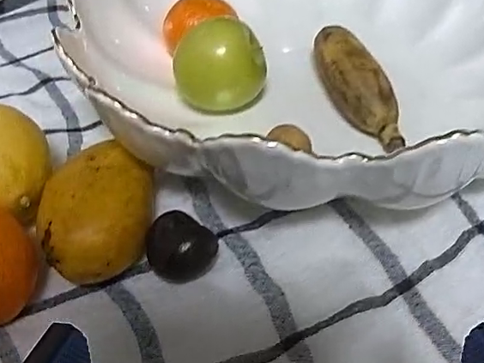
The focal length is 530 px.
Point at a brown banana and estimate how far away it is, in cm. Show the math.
Location: (358, 85)
Edge pixels: (333, 105), (385, 73)
Size in the image = √((385 − 333)² + (105 − 73)²) = 61 px
Real size ≈ 3.1 cm
Distance = focal length × real size / size in the image = 530 × 3.1 / 61 = 26.9 cm
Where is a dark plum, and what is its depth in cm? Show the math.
Location: (182, 245)
Edge pixels: (149, 228), (208, 269)
Size in the image = √((208 − 149)² + (269 − 228)²) = 72 px
Real size ≈ 2.8 cm
Distance = focal length × real size / size in the image = 530 × 2.8 / 72 = 20.6 cm
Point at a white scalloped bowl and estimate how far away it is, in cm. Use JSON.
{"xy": [482, 21], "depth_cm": 32.0}
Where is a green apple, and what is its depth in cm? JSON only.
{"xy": [220, 65], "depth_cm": 25.3}
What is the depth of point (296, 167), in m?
0.17
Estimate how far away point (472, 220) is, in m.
0.23
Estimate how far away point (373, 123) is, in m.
0.25
